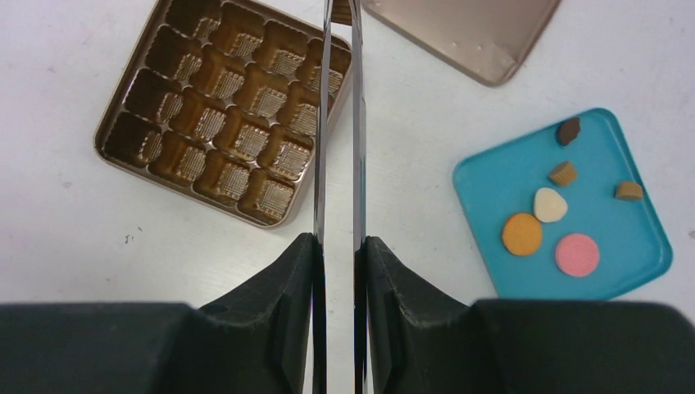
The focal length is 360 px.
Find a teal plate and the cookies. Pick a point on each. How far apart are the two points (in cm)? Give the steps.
Teal plate: pixel (492, 271), depth ~ 36.3 cm
Cookies: pixel (551, 205), depth ~ 35.0 cm
Offset in the image plane ~ 8.6 cm
Depth offset = 36.3 - 35.0 = 1.3 cm
Distance = sqrt(offset in the image plane**2 + depth offset**2) = sqrt(8.6**2 + 1.3**2) = 8.7 cm
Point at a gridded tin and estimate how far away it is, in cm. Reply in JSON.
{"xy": [225, 107], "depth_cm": 35.3}
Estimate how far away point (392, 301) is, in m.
0.077
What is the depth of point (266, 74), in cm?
35.2
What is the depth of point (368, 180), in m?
0.367
